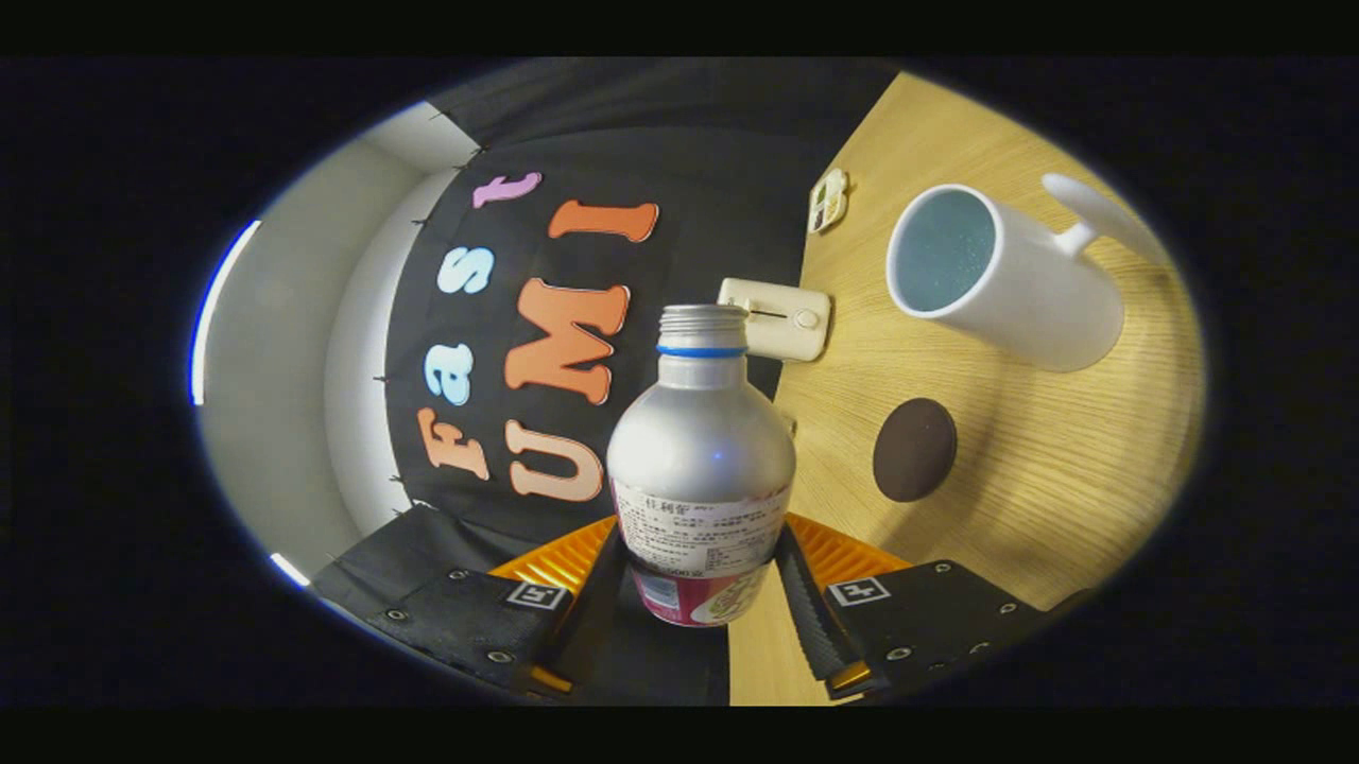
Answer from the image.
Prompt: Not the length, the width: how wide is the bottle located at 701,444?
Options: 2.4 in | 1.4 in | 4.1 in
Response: 2.4 in

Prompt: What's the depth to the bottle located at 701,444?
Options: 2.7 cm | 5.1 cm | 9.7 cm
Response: 9.7 cm

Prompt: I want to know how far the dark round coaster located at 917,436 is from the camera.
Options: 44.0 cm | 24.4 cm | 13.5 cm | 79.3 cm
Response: 24.4 cm

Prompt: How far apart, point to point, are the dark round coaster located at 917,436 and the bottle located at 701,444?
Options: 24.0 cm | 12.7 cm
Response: 24.0 cm

